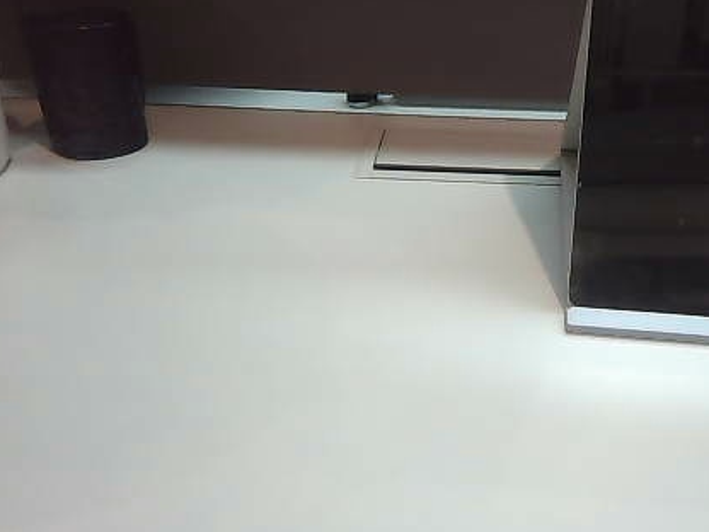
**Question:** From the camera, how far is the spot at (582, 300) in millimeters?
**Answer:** 419 mm

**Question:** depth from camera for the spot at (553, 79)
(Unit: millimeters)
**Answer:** 708 mm

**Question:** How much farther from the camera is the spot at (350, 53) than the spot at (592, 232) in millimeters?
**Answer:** 302 mm

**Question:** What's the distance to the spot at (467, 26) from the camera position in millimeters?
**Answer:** 694 mm

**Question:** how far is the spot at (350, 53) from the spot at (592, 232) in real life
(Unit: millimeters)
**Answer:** 374 mm

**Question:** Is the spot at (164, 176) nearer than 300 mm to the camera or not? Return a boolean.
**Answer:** False

